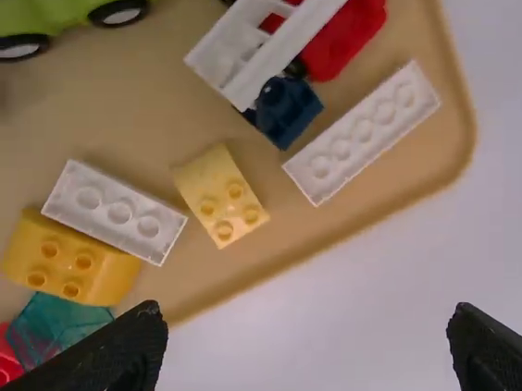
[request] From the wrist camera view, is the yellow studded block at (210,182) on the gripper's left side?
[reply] Yes.
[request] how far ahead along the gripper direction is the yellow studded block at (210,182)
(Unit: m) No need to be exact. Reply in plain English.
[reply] Looking down the gripper's axis, the fingertips are behind the yellow studded block at (210,182) by 0.10 meters.
